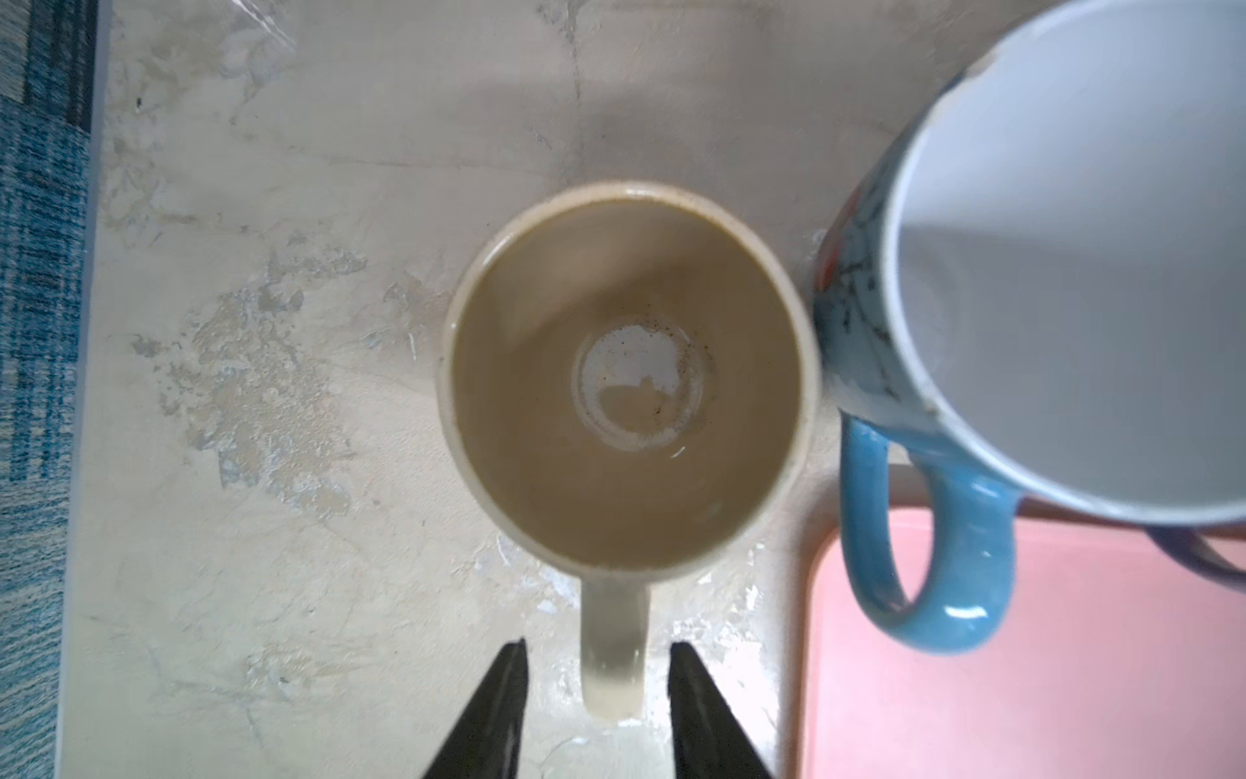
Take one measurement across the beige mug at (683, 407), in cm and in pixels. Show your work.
Physical span: about 8.0 cm
Endpoints: (487, 512), (814, 338)
Span in the image = sqrt((814 - 487)^2 + (512 - 338)^2) = 370 px
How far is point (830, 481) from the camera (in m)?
0.17
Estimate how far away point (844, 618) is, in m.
0.17
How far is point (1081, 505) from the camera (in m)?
0.07
